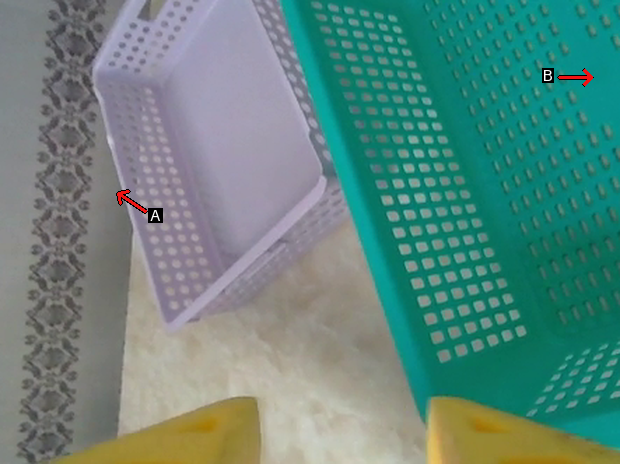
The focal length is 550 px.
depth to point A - 791 mm
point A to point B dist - 647 mm
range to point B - 317 mm
